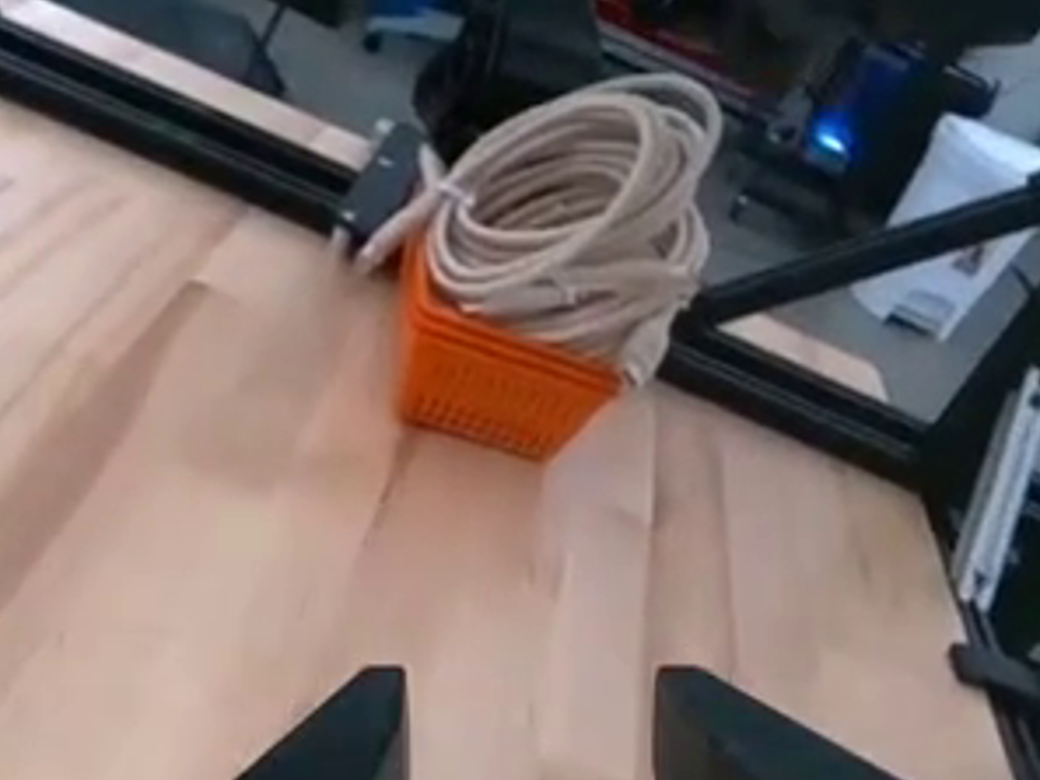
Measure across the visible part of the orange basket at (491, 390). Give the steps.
True size ≈ 10.7 cm
Edge pixels: (399, 324), (573, 436)
Size in pixels = sqrt((573 - 399)^2 + (436 - 324)^2) = 207 px
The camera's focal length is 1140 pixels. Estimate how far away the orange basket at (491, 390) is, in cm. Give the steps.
Distance = focal length * true size / size in pixels = 1140 * 10.7 / 207 = 58.9 cm
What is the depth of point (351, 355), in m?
0.62
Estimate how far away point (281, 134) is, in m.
0.81
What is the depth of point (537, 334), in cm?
54.9
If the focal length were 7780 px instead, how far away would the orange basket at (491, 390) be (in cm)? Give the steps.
Distance = focal length * true size / size in pixels = 7780 * 10.7 / 207 = 402.2 cm
